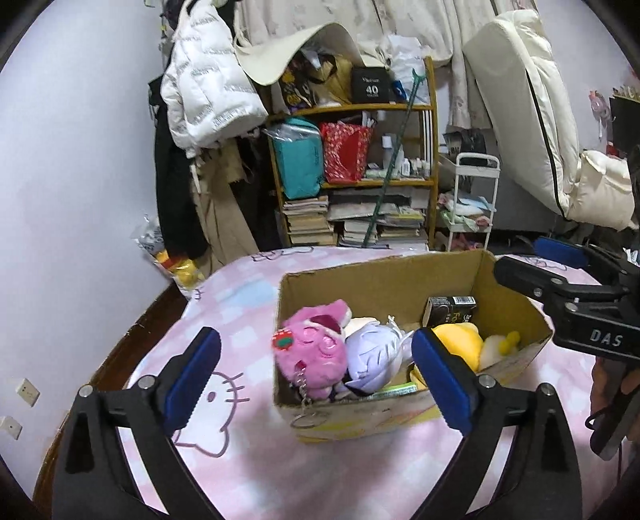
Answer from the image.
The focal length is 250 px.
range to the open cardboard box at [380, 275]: 0.258 m
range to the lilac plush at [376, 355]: 0.158 m
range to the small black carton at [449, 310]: 0.264 m
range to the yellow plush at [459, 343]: 0.216 m
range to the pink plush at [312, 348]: 0.150 m
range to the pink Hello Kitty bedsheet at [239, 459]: 0.180 m
